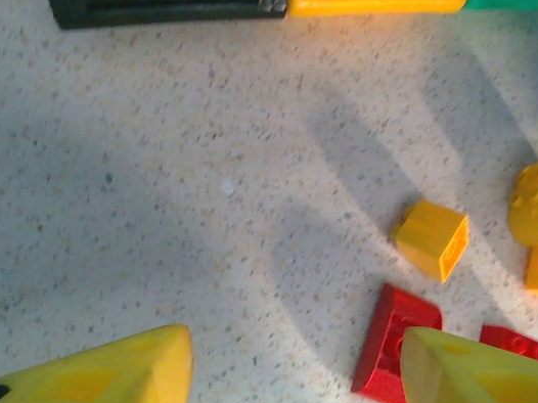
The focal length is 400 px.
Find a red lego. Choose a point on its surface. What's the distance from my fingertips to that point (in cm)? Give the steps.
Where the fingertips would meet: at (295, 348), depth ≈ 9.3 cm
Red lego: at (400, 310), depth ≈ 21.1 cm
Ahead = object depth - fingertip depth = 21.1 - 9.3 = 11.8 cm
Right of the fingertips ≈ 5.7 cm
Down from the fingertips ≈ 2.3 cm
Total distance = sqrt(ahead^2 + right^2 + down^2) = sqrt(11.8^2 + 5.7^2 + 2.3^2) = 13.3 cm
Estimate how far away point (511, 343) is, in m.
0.222
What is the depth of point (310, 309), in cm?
22.3
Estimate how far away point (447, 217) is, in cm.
22.4
